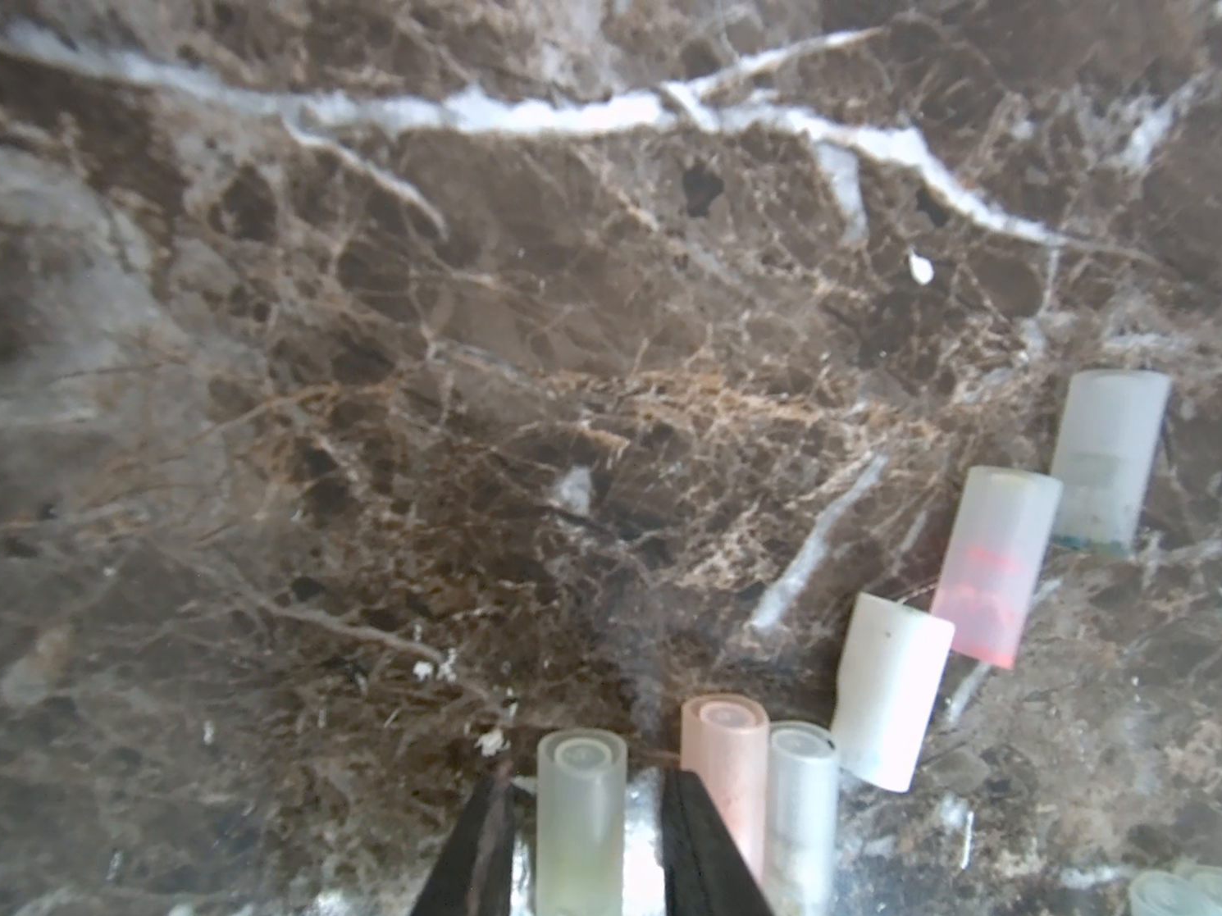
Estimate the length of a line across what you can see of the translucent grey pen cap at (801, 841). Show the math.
Actual size ≈ 1.3 cm
Edges: (766, 840), (835, 843)
Size in pixels = √((835 − 766)² + (843 − 840)²) = 69 px
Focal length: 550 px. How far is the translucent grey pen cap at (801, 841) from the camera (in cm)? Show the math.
Depth = focal length × actual size ÷ size in pixels = 550 × 1.3 ÷ 69 = 10.4 cm
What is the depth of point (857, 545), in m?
0.11
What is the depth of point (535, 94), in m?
0.09
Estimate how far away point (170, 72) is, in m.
0.08
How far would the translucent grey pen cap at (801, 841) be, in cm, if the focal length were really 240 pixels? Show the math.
Depth = focal length × actual size ÷ size in pixels = 240 × 1.3 ÷ 69 = 4.5 cm
